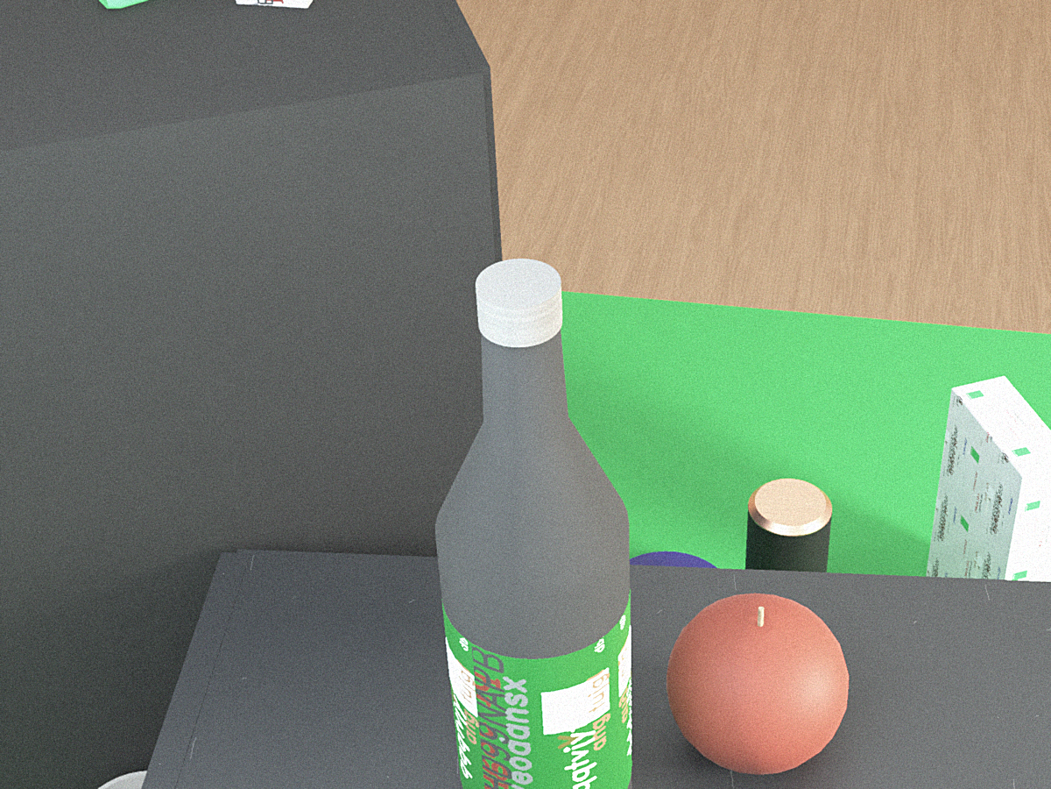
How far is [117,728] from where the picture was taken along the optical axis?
1023 millimetres

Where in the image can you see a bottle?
[534, 565]

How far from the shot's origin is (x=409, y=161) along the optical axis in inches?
33.20

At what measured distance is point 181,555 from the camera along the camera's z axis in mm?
956

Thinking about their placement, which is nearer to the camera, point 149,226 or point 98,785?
point 149,226

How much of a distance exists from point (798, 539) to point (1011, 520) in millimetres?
133

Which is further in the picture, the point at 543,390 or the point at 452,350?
the point at 452,350

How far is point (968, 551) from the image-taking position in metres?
1.167

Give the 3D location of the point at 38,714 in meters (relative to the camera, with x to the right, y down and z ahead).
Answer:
(-0.278, 0.182, 1.001)

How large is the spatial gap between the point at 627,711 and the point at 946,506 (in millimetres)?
513

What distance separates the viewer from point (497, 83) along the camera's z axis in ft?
12.464

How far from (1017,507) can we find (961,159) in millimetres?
2513

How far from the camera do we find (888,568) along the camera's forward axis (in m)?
1.254

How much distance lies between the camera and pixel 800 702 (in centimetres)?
77.3

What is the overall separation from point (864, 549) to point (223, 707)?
1.862 feet

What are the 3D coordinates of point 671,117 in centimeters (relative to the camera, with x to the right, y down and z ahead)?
(30.4, -57.6, 365.1)

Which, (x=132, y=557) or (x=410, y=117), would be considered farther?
(x=132, y=557)

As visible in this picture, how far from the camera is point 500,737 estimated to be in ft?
2.340
